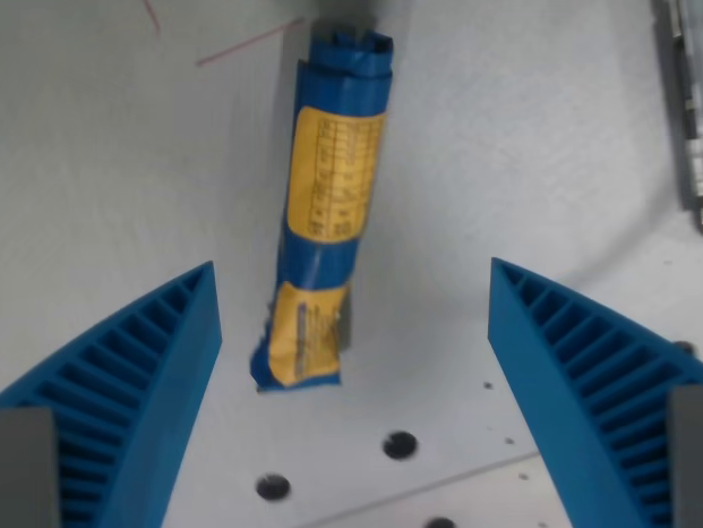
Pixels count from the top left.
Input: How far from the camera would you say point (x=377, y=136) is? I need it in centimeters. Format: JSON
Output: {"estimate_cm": 25.3}
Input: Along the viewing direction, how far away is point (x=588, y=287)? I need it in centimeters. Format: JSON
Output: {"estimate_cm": 31.4}
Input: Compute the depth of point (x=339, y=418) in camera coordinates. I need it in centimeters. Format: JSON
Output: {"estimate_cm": 34.4}
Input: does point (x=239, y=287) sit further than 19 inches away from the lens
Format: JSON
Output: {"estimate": false}
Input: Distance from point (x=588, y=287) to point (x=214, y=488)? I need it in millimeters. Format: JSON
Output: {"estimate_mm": 215}
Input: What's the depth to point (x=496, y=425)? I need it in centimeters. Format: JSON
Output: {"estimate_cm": 34.7}
